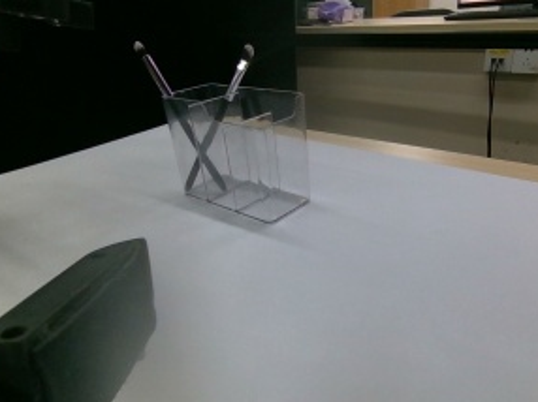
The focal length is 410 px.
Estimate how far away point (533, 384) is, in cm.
19.4
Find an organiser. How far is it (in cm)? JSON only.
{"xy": [239, 147], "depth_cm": 33.0}
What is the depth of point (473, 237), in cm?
31.3
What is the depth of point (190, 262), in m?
0.308
